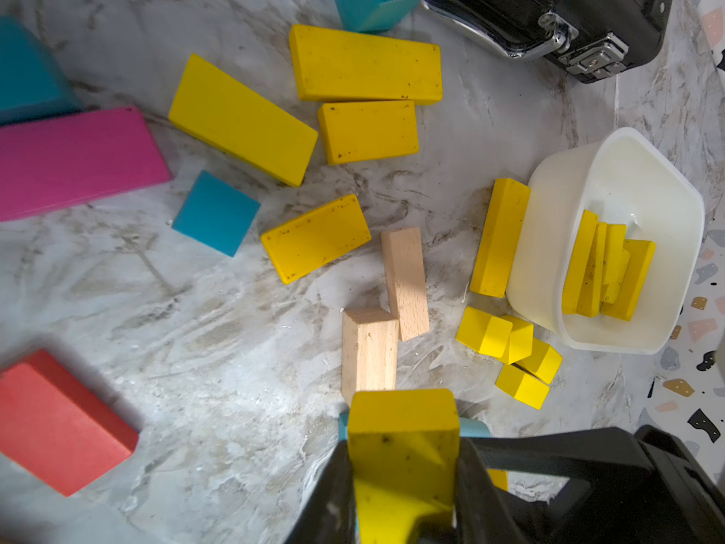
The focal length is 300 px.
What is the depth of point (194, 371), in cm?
17.0
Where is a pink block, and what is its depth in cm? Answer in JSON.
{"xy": [50, 165], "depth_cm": 11.9}
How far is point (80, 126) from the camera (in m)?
0.12
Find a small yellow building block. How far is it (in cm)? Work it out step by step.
Location: (327, 231)
Endpoints: (272, 260), (363, 215)
Span in pixels = √((363 - 272)² + (260 - 215)²) = 102 px
True span ≈ 5.8 cm
Distance = focal length · true span / span in pixels = 300 · 5.8 / 102 = 17.1 cm
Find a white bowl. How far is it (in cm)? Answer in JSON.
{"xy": [615, 178], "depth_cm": 30.4}
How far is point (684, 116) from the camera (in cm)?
40.1
